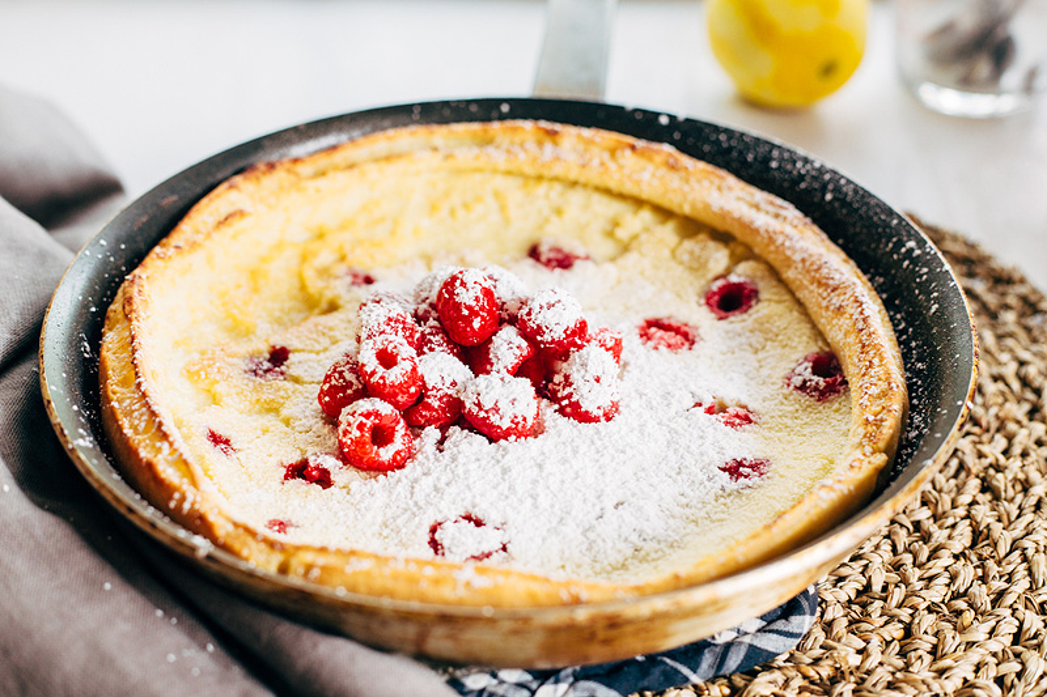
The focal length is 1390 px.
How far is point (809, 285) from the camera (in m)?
0.437
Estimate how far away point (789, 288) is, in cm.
44.9
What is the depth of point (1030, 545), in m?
0.396
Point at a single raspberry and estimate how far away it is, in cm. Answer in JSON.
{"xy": [466, 539], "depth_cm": 36.0}
